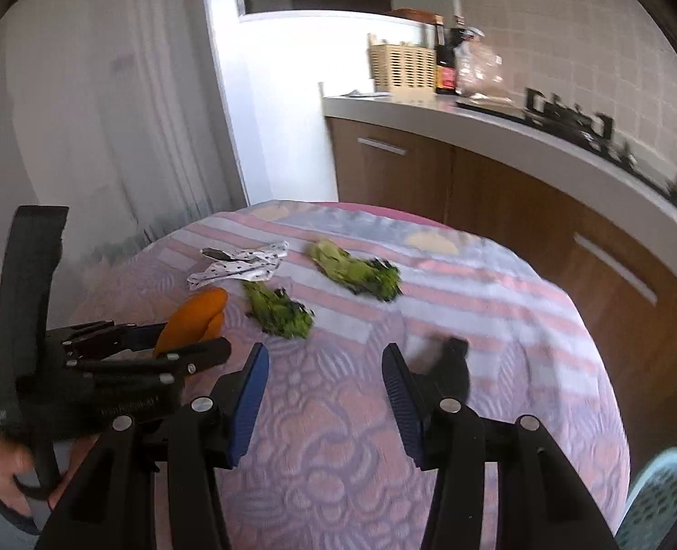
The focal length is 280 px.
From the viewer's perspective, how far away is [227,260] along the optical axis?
0.23 m

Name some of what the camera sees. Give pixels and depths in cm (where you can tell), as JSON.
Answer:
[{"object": "leaves", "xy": [278, 309], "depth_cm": 20.2}, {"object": "peel", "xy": [196, 318], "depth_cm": 18.6}, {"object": "wrapper", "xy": [242, 265], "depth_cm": 22.6}, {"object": "light blue basket", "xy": [658, 503]}]

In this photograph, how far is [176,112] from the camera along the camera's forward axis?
0.70 meters

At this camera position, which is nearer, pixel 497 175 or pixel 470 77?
pixel 497 175

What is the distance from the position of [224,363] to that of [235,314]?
58mm

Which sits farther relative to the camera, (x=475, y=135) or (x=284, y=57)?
(x=284, y=57)

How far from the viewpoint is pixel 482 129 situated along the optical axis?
1.027 ft

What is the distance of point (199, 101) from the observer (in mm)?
718

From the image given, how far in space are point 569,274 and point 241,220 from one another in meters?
0.43

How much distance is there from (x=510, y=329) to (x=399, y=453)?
0.13m

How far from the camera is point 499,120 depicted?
1.057 ft

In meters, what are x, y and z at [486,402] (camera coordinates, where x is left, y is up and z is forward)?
(-0.097, -0.082, 0.153)

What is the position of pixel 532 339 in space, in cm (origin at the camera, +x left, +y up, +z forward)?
(-15.1, -4.8, 17.7)

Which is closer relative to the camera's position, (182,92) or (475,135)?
(475,135)

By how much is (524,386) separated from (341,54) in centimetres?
77.0

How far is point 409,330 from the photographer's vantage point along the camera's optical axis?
0.20 meters

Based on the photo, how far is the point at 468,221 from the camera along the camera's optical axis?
16.89 inches

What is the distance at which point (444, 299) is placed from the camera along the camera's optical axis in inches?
8.55
